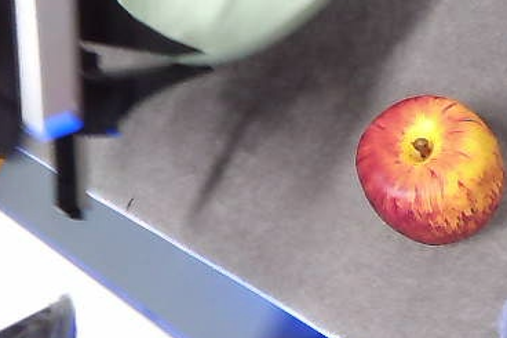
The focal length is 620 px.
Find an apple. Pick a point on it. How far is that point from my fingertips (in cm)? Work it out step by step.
Where the fingertips would meet: pixel (292, 316), depth ≈ 13.4 cm
Apple: pixel (430, 170), depth ≈ 28.9 cm
Forward = object depth − fingertip depth = 28.9 − 13.4 = 15.5 cm
Right of the fingertips ≈ 6.4 cm
Down from the fingertips ≈ -3.8 cm
Distance = √(forward² + right² + down²) = √(15.5² + 6.4² + (-3.8)²) = 17.2 cm
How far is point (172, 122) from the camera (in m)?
0.457
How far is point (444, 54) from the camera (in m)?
0.378
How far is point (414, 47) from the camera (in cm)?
38.8
